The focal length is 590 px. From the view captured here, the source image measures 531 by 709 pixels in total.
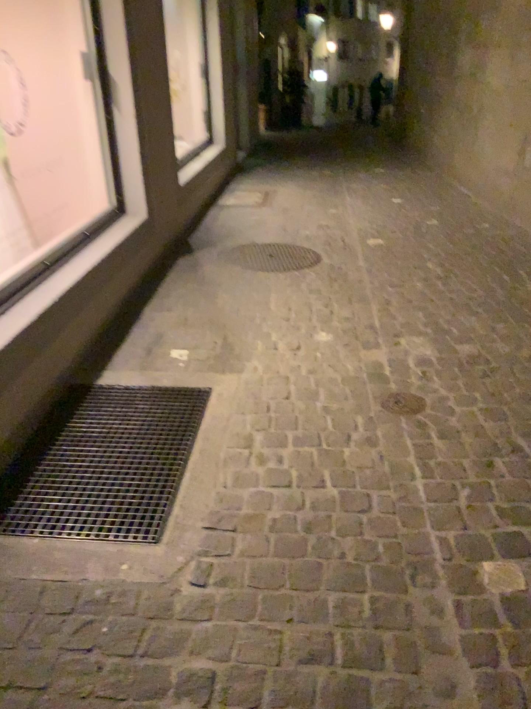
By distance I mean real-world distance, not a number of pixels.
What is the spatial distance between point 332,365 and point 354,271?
1259 millimetres

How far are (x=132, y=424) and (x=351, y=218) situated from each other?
10.3ft

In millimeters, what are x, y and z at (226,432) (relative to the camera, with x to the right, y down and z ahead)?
(-144, 326, 2248)

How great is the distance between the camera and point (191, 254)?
4098 millimetres

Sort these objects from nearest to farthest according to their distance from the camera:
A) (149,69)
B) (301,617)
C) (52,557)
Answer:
1. (301,617)
2. (52,557)
3. (149,69)

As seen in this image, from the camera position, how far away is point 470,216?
15.5ft

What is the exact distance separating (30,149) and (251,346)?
77.3 inches

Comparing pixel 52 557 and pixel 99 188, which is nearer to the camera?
pixel 52 557

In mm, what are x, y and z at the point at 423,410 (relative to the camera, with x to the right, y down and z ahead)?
(633, 251, 2338)

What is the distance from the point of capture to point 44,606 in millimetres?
1553

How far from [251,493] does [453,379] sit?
1.10 meters

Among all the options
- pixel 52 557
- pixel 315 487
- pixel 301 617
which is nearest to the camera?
pixel 301 617

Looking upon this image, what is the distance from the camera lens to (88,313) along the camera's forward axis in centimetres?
293

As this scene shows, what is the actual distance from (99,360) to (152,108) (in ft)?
6.42

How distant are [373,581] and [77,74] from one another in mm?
3244

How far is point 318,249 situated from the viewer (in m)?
4.19

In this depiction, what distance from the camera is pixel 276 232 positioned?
4.55 m

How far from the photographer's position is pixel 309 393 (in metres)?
2.48

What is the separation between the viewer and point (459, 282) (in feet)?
11.5

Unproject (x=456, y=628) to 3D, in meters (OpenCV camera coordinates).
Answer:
(0.48, 0.71, 1.47)

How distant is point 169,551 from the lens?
1.73 metres

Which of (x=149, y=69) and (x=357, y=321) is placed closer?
(x=357, y=321)
